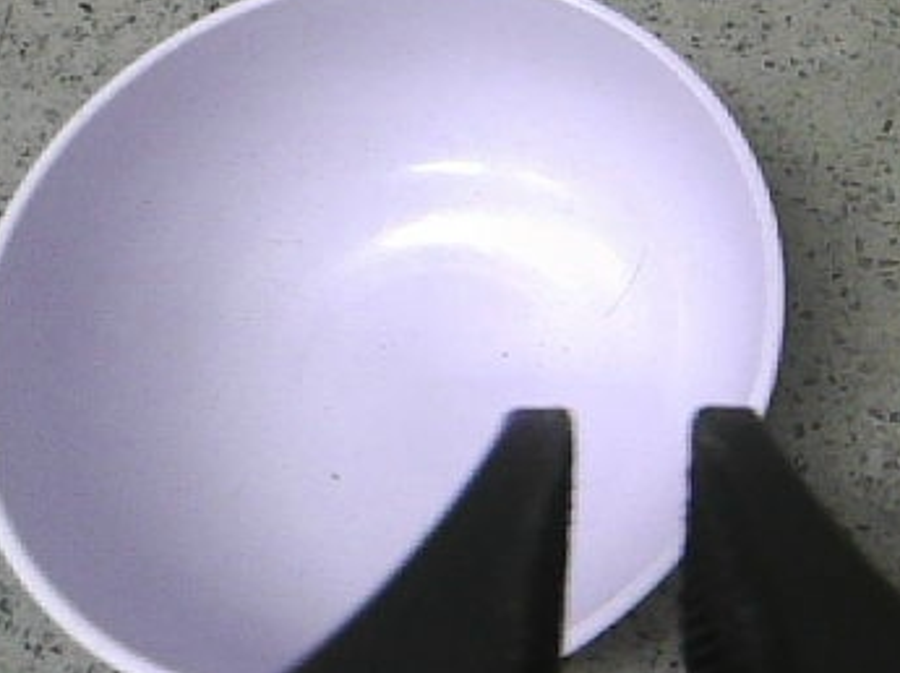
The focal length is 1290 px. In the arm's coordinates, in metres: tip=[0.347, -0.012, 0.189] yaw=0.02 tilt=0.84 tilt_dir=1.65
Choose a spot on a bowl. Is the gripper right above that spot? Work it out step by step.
Bowl: pixel (395, 207)
Spot straight below the gripper: (657, 620)
Offset right in the picture ≈ -0.055 m
Offset up in the picture ≈ 0.087 m
Picture right, in the arm's axes = (cos(yaw), sin(yaw)) = (cos(0.02), sin(0.02)) = (1.000, 0.020)
Picture up, in the arm's axes = (-sin(yaw), cos(yaw)) = (-0.020, 1.000)
Move = offset right · picture right + offset up · picture up = -0.055 · (1.000, 0.020) + 0.087 · (-0.020, 1.000) = (-0.057, 0.086) m
Goal = tip + move = (0.347, -0.012) + (-0.057, 0.086) = (0.290, 0.074) m
Length of the move = √((-0.057)² + 0.086²) = 0.103 m
Lined up (within 0.02 m)? 0.103 ≥ 0.02, so no
